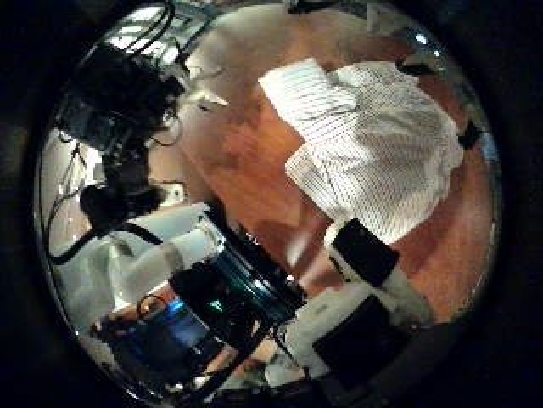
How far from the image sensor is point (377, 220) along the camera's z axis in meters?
0.14

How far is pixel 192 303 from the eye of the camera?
29.7 cm

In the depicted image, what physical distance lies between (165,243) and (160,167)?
2465 millimetres

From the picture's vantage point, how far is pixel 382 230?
0.13 metres

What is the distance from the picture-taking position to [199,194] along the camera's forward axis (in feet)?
4.67

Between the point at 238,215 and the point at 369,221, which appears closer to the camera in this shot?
the point at 369,221

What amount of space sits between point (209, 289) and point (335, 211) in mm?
524

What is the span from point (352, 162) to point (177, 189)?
0.20 m

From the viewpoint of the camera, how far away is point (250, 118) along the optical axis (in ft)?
0.69

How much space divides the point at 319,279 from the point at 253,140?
0.926 ft

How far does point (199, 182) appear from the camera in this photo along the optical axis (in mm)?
1391

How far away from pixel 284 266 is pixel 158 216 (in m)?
1.03

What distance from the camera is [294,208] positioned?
0.20 meters

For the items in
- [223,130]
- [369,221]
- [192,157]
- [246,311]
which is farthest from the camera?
[246,311]

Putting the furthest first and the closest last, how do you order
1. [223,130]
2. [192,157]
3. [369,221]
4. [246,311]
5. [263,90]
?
[246,311] → [192,157] → [223,130] → [263,90] → [369,221]

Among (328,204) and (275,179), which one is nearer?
(328,204)

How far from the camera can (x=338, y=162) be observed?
131 mm

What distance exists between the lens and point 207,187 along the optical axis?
4.375 ft

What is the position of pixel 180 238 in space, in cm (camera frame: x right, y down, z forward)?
(-25.0, 11.0, 31.7)

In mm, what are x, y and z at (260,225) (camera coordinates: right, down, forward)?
(-13, 46, 238)

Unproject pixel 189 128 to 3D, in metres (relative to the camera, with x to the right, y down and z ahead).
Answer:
(-0.216, -0.200, 0.289)

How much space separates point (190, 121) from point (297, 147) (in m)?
0.31

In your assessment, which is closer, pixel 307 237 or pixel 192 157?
pixel 307 237
